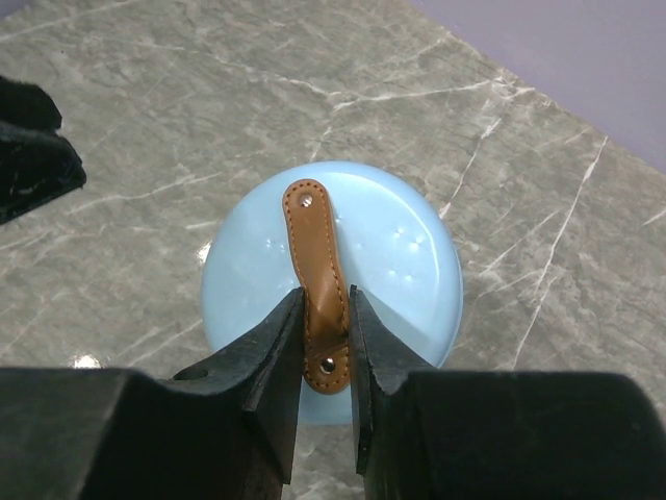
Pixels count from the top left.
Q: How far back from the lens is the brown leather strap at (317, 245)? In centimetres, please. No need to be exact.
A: ~15 cm
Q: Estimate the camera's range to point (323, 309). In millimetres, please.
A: ~126 mm
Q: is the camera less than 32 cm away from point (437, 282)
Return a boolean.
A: true
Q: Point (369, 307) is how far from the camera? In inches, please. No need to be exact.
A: ~5 in
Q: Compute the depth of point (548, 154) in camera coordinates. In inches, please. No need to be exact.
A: ~15 in
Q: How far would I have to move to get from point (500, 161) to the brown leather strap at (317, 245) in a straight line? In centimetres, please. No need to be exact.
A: ~29 cm
